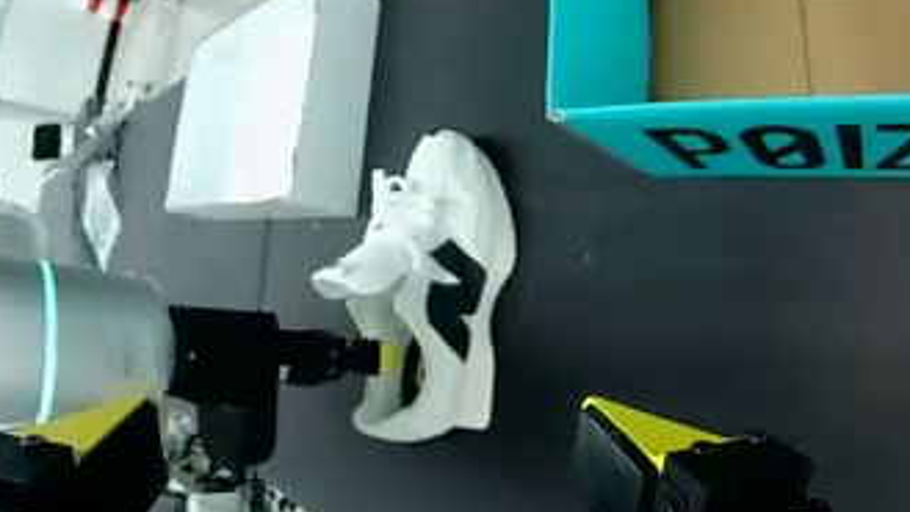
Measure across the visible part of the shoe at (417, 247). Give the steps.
Real span ≈ 28.3 cm
Edge pixels: (387, 437), (435, 134)
Span in the image = sqrt((435 - 387)^2 + (437 - 134)^2) = 307 px
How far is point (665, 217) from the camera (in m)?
0.42
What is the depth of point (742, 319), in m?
0.36
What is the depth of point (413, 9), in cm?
69.3
